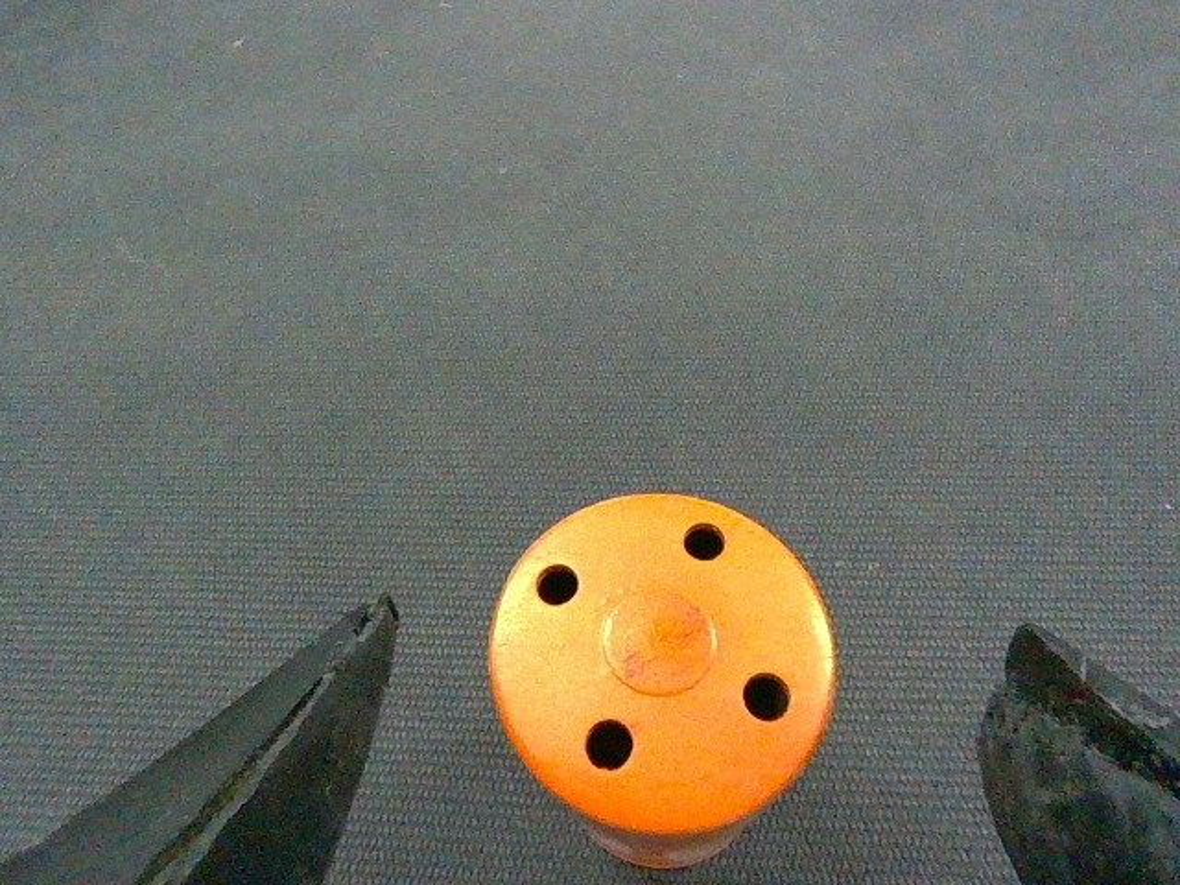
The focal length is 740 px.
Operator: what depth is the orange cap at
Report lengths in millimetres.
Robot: 92 millimetres
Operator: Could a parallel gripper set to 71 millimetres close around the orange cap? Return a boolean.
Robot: True
